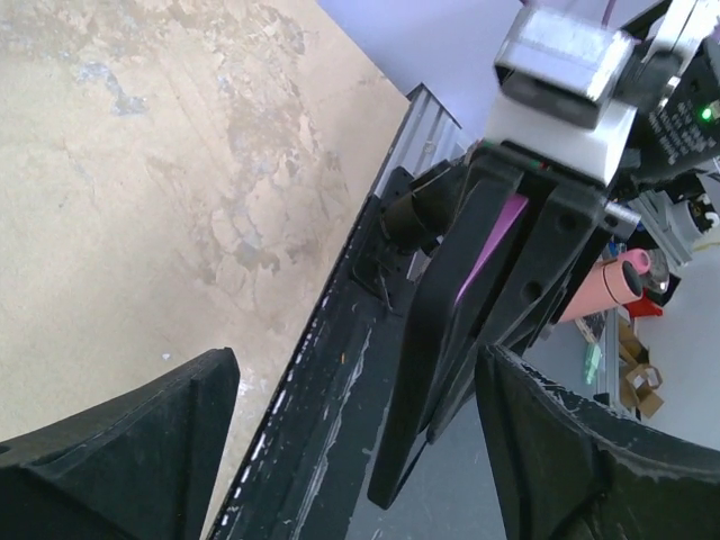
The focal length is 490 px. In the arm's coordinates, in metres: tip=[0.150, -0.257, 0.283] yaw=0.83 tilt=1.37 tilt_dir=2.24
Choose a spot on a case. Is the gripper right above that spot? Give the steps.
Case: at (505, 219)
Going straight down, the gripper lands at: (120, 449)
Error right in the image ≈ 0.060 m
Error up in the image ≈ 0.066 m
Image right, in the arm's axes = (cos(yaw), sin(yaw)) = (cos(0.83), sin(0.83)) = (0.675, 0.738)
Image up, in the arm's axes = (-sin(yaw), cos(yaw)) = (-0.738, 0.675)
Move = error right × image right + error up × image up = 0.060 × (0.675, 0.738) + 0.066 × (-0.738, 0.675) = (-0.008, 0.089) m
Goal = tip + move = (0.150, -0.257) + (-0.008, 0.089) = (0.142, -0.168) m
Length of the move = √((-0.008)² + 0.089²) = 0.089 m
Lined up (within 0.02 m)? 0.089 ≥ 0.02, so no
